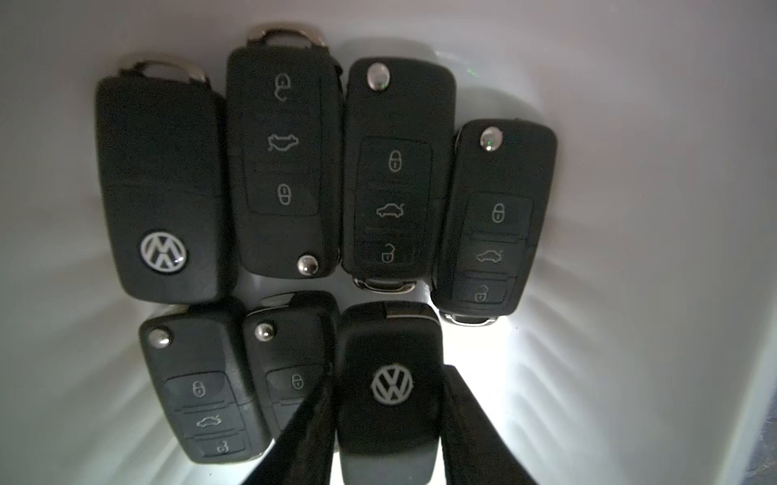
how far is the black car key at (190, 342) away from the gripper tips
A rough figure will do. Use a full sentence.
The black car key at (190, 342) sits 0.07 metres from the gripper's fingertips.
